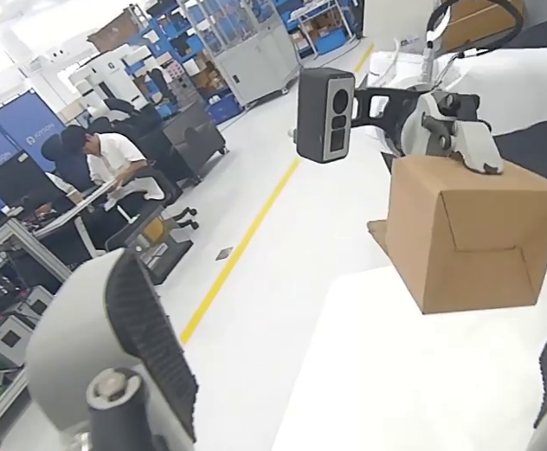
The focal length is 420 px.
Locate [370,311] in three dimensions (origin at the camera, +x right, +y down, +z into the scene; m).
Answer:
(0.197, 0.176, 0.829)

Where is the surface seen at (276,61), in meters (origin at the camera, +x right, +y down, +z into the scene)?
(0.060, -2.371, 6.348)

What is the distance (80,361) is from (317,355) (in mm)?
770

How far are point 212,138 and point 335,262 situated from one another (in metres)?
3.378

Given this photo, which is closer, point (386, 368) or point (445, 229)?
point (445, 229)

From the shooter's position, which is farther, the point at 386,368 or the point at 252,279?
the point at 252,279

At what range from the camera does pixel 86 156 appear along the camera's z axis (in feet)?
12.086

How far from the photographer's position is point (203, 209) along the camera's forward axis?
413.4cm

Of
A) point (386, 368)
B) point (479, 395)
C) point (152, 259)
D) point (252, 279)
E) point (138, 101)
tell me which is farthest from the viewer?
point (138, 101)

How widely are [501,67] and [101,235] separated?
3.363 m

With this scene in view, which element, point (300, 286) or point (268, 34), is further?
point (268, 34)

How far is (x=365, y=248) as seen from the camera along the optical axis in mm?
2217

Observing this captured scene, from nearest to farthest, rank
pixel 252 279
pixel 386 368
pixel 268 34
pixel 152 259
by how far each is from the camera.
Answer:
pixel 386 368 < pixel 252 279 < pixel 152 259 < pixel 268 34

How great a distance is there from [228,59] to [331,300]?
611.0 centimetres

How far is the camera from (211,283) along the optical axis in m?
2.827

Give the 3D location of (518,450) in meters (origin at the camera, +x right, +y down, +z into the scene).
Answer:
(0.316, 0.293, 0.463)

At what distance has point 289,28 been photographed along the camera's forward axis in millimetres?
6827

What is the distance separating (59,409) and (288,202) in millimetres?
3131

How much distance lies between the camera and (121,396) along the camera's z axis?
0.085 m

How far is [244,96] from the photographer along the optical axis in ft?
21.740

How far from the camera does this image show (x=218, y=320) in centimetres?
241.6

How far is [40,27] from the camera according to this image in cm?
757.5

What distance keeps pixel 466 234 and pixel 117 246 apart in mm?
3170
